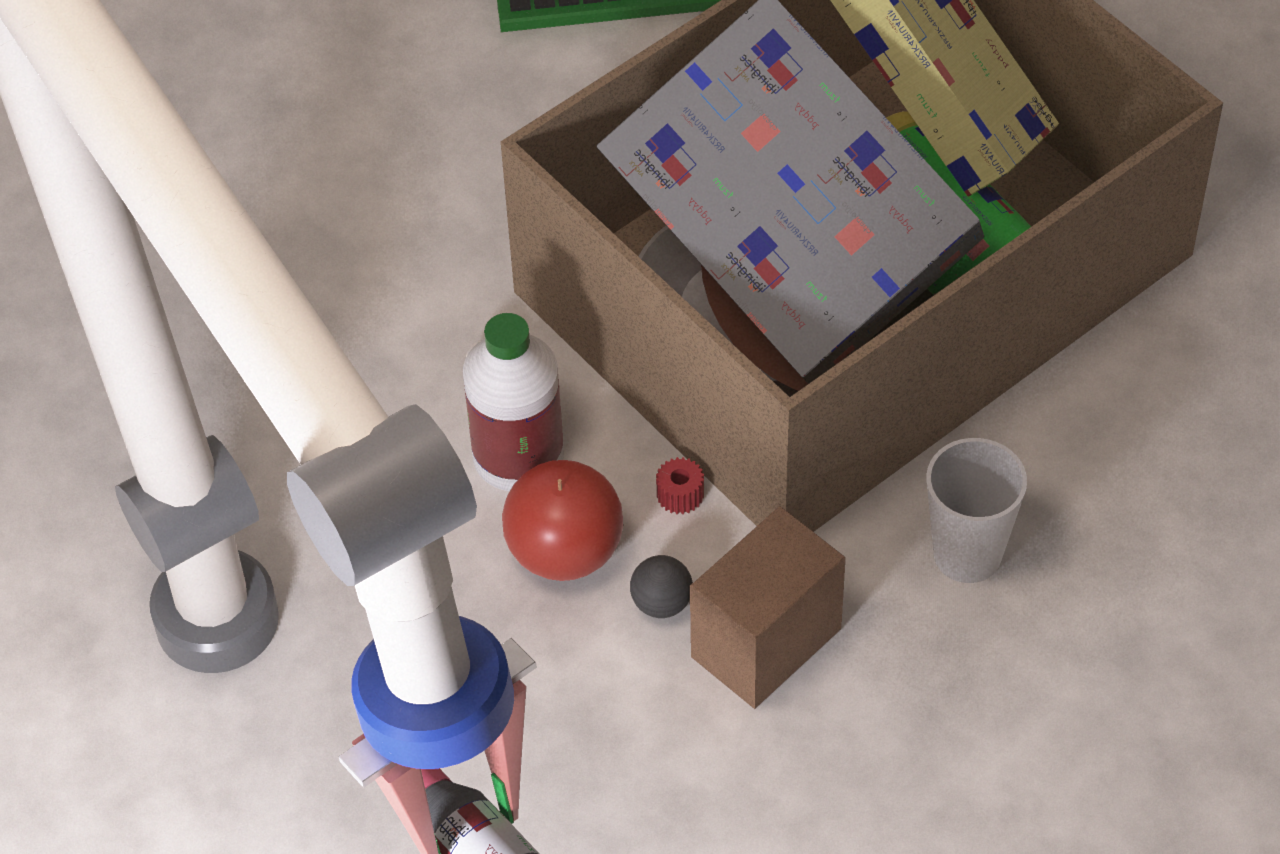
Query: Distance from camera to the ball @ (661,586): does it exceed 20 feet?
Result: nope
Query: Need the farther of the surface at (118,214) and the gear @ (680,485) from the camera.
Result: From the camera's viewpoint, the farther of the surface at (118,214) and the gear @ (680,485) is the gear @ (680,485).
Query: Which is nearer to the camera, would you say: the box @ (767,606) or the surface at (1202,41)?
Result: Comparing the box @ (767,606) and the surface at (1202,41), the smaller distance from the camera belongs to the box @ (767,606).
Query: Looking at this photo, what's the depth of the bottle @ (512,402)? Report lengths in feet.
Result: The distance between the camera and the bottle @ (512,402) comes out to 6.8 feet.
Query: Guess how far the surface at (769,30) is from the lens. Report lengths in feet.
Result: The surface at (769,30) is at a depth of 6.8 feet.
